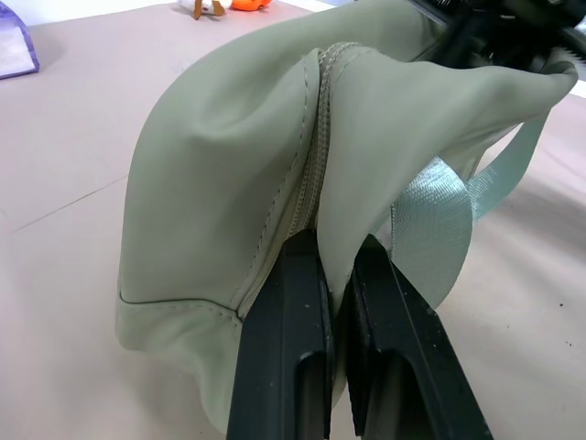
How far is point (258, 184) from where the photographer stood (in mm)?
93

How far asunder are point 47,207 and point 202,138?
0.736ft

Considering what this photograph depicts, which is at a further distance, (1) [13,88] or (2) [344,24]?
(1) [13,88]

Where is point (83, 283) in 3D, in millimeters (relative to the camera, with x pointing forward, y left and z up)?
(207, 125, -38)

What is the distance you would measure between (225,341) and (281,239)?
0.04 m

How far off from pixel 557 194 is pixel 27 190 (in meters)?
0.45

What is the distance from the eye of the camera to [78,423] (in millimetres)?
153

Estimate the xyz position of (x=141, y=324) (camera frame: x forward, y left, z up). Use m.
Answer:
(0.116, 0.051, -0.034)

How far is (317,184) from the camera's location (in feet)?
0.30

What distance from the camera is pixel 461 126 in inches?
2.88

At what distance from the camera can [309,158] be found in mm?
91

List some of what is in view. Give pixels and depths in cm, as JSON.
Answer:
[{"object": "green webbing strap", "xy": [439, 229], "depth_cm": 10.9}]

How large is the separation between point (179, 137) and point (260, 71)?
0.096 ft

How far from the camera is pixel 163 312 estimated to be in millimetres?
112

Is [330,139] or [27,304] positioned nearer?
[330,139]

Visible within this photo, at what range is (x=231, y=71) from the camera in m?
0.10

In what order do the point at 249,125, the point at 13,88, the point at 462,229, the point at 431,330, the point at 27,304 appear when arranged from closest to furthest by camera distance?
the point at 431,330
the point at 249,125
the point at 462,229
the point at 27,304
the point at 13,88

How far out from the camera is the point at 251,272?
0.341 feet
